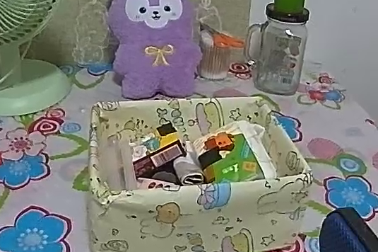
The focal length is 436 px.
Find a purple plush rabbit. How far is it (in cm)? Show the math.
Location: (154, 30)
Edge pixels: (114, 37), (194, 27)
Size in pixels = sqrt((194 - 114)^2 + (37 - 27)^2) = 81 px
Physical size: about 13.0 cm
Depth = focal length * physical size / size in pixels = 436 * 13.0 / 81 = 70.0 cm
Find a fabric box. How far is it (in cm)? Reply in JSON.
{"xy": [196, 187], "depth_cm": 34.9}
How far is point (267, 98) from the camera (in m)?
0.697
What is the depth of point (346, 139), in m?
0.582
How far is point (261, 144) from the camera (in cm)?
44.7
